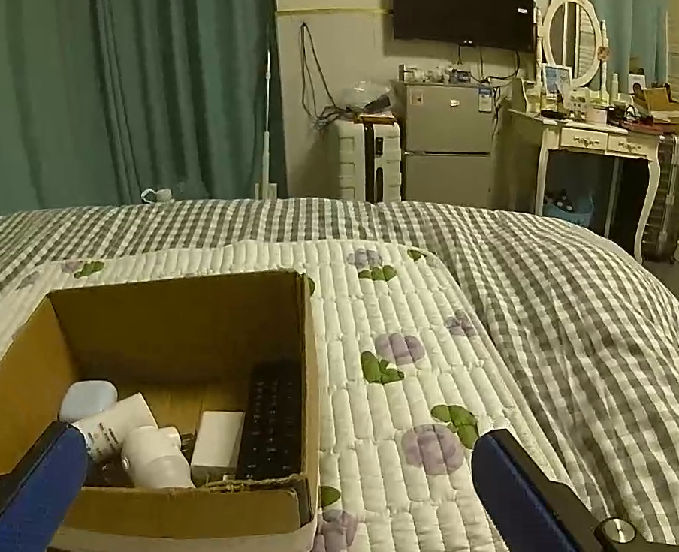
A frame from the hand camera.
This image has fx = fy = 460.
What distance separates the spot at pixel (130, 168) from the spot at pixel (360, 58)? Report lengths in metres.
~1.307 metres.
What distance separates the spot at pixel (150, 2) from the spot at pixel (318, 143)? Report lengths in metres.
~1.153 metres.
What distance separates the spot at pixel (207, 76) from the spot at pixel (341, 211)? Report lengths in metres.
~1.805 metres.
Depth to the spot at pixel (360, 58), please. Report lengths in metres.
~2.081 metres.
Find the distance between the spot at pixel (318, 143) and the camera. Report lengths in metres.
~2.245 metres.
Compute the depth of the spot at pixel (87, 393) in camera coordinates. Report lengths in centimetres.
~33.4 centimetres.
